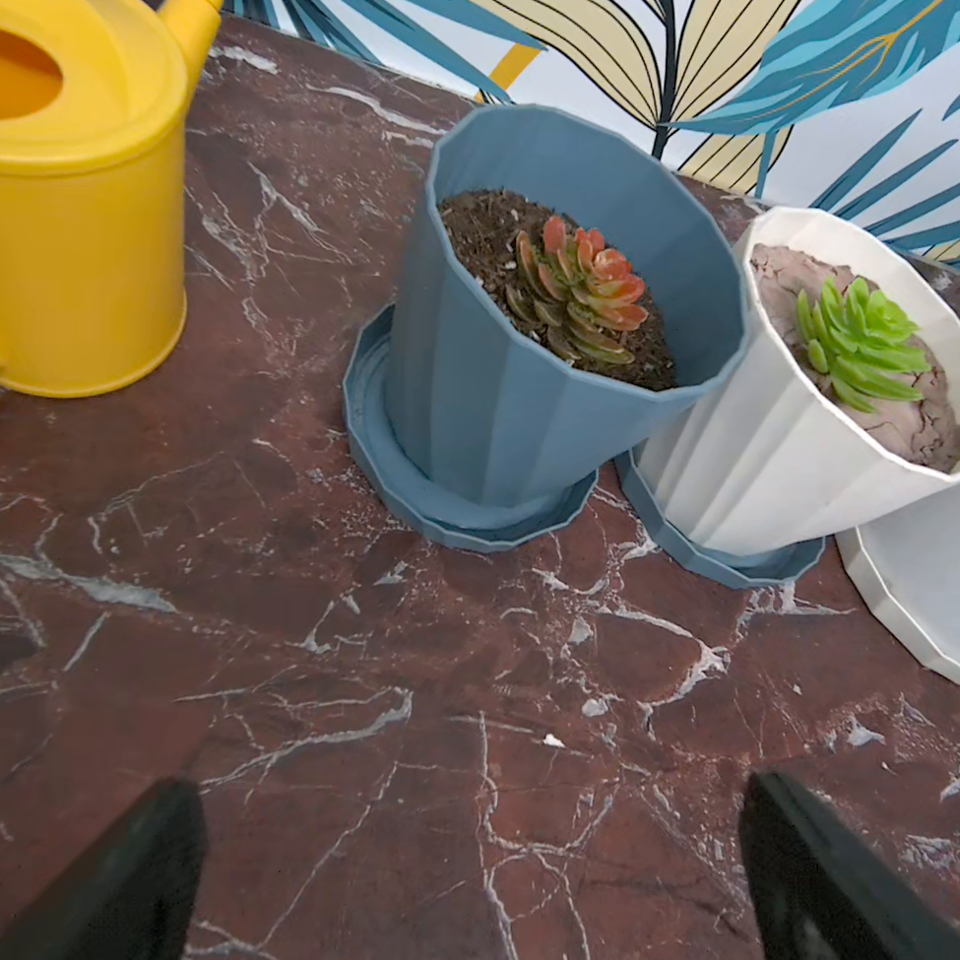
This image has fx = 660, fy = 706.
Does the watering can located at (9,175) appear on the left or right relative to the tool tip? left
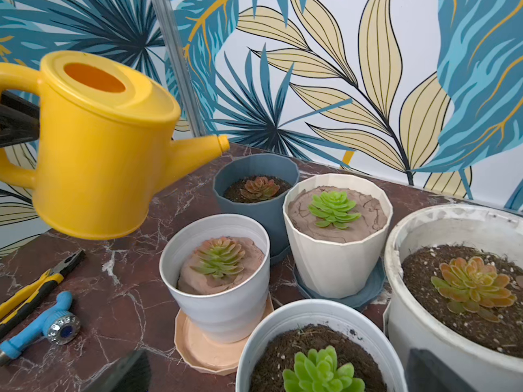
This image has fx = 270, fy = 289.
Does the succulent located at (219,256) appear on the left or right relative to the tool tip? left
